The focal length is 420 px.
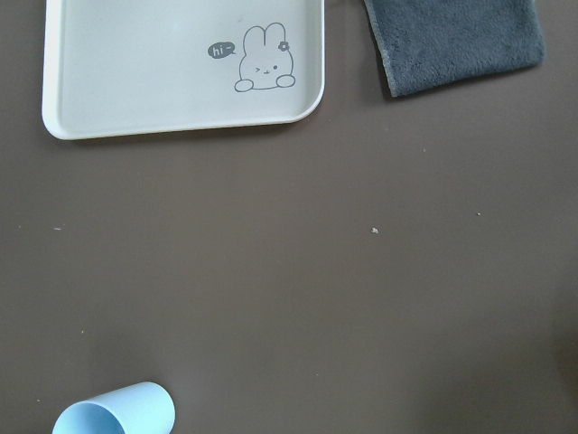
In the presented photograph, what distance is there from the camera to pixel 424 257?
34.8 cm

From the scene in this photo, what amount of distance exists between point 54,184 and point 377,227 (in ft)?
1.142

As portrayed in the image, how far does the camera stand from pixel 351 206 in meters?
0.366

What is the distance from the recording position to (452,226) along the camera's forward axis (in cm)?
34.4

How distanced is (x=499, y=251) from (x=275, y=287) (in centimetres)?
19.1

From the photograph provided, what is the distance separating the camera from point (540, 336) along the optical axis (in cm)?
32.2

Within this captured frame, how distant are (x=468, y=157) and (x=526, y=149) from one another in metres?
0.043

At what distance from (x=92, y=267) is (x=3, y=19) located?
32.0 centimetres

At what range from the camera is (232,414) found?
1.260ft

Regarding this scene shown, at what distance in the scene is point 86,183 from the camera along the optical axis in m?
0.443

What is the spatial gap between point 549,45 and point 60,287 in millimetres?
511

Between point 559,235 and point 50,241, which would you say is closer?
point 559,235

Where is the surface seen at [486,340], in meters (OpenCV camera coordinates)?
(0.156, 0.099, 0.332)

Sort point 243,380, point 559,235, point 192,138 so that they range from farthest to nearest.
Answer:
point 192,138 > point 243,380 > point 559,235

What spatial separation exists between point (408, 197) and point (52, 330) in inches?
15.32

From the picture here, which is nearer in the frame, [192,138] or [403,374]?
[403,374]

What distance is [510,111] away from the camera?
0.337 metres

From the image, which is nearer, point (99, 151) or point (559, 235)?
point (559, 235)

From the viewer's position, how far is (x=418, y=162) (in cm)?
35.4

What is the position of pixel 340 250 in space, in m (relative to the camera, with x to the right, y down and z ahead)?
(0.045, 0.031, 0.367)

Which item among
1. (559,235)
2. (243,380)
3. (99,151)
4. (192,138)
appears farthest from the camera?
(99,151)

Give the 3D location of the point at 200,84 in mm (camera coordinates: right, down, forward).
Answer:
(-88, -129, 412)

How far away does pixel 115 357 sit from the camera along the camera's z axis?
1.380 ft
